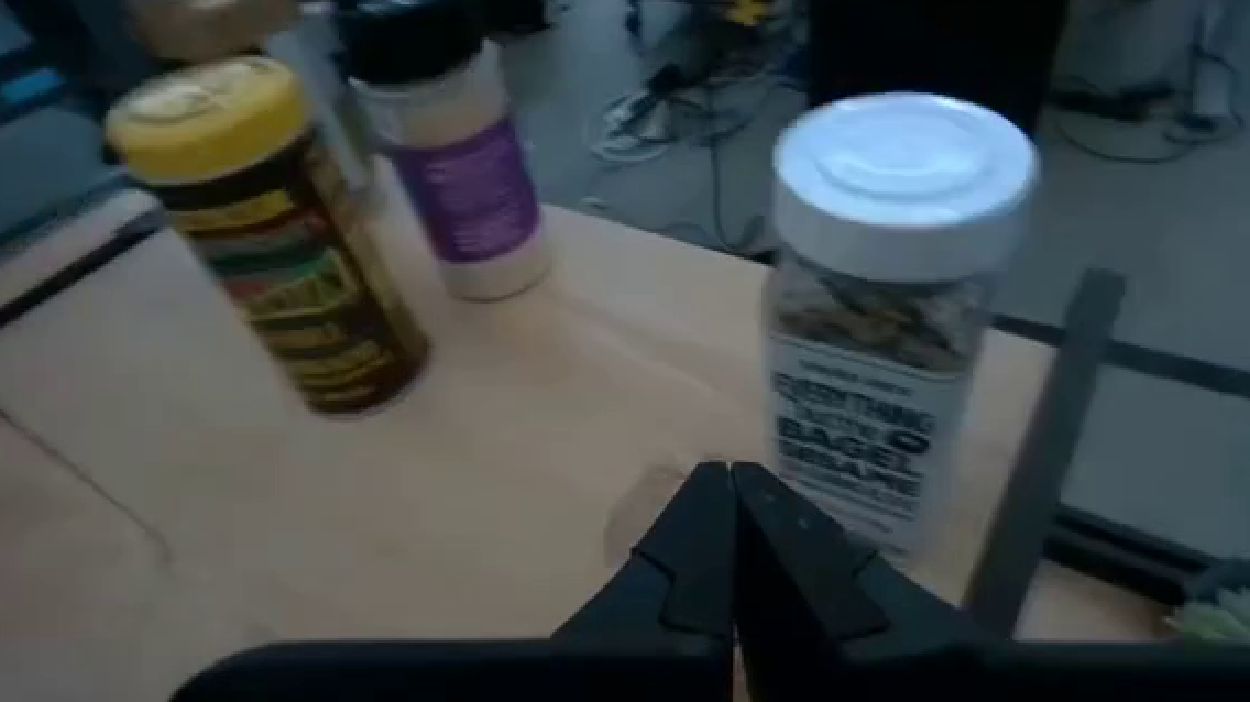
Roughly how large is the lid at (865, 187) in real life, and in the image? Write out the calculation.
Real span ≈ 4.2 cm
Endpoints: (775, 187), (1031, 187)
Apparent span = 1031 - 775 = 256 px
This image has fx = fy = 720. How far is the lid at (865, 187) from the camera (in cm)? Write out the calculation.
Distance from the camera = focal length · real span / apparent span = 720 · 4.2 / 256 = 11.8 cm
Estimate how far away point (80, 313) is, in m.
0.313
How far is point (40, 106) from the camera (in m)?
2.321
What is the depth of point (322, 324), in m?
0.220
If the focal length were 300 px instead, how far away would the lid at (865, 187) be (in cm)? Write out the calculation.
Distance from the camera = focal length · real span / apparent span = 300 · 4.2 / 256 = 4.9 cm
